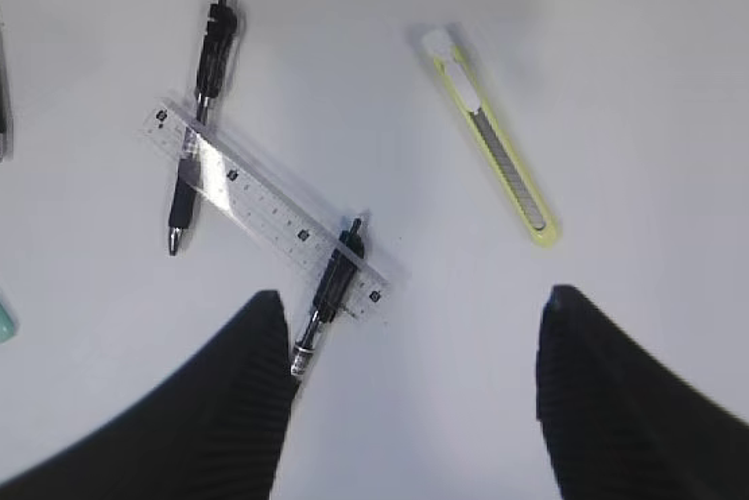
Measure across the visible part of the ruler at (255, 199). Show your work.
True span ~ 15.9 cm
Opposite edges: (150, 115), (382, 301)
Span in pixels = sqrt((382 - 150)**2 + (301 - 115)**2) = 297 px
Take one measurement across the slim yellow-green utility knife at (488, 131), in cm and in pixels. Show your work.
True span ~ 12.6 cm
Opposite edges: (431, 30), (552, 242)
Span in pixels = sqrt((552 - 431)**2 + (242 - 30)**2) = 244 px
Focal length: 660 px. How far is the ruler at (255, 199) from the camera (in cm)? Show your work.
Depth = focal length * true span / span in pixels = 660 * 15.9 / 297 = 35.3 cm
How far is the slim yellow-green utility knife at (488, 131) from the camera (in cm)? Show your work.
Depth = focal length * true span / span in pixels = 660 * 12.6 / 244 = 34.1 cm
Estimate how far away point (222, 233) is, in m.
0.365
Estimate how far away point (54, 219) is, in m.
0.374
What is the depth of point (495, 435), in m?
0.355
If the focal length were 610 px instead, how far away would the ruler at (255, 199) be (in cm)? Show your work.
Depth = focal length * true span / span in pixels = 610 * 15.9 / 297 = 32.7 cm
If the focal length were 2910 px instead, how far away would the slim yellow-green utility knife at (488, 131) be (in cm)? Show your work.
Depth = focal length * true span / span in pixels = 2910 * 12.6 / 244 = 150.3 cm
